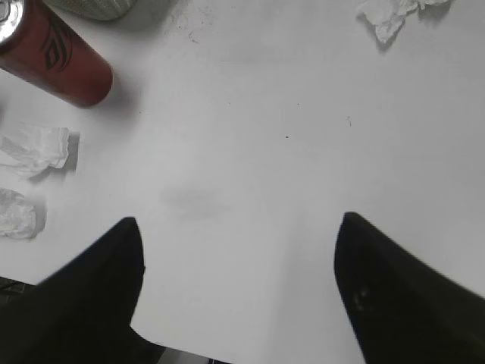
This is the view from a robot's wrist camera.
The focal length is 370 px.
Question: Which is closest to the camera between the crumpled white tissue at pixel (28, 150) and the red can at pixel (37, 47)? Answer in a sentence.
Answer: In this photo, of the crumpled white tissue at pixel (28, 150) and the red can at pixel (37, 47), the one closer to the camera is the red can.

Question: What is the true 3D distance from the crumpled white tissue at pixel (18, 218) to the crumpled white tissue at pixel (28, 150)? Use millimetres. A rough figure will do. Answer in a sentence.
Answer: The 3D distance between the crumpled white tissue at pixel (18, 218) and the crumpled white tissue at pixel (28, 150) comes to 65 mm.

